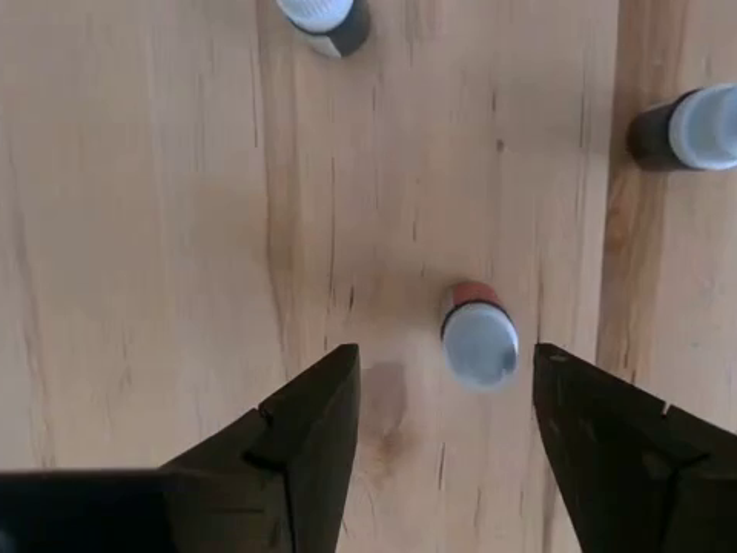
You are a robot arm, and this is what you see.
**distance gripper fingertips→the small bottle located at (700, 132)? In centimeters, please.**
Approximately 7.1cm.

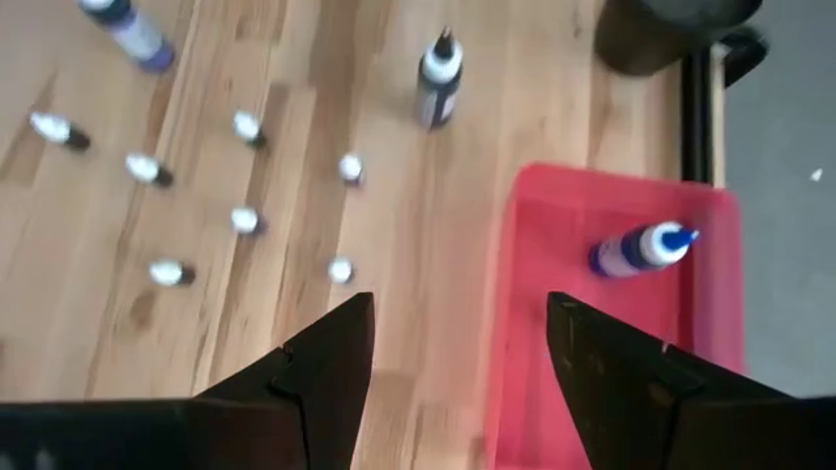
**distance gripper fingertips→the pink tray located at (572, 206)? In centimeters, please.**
Approximately 31.8cm.

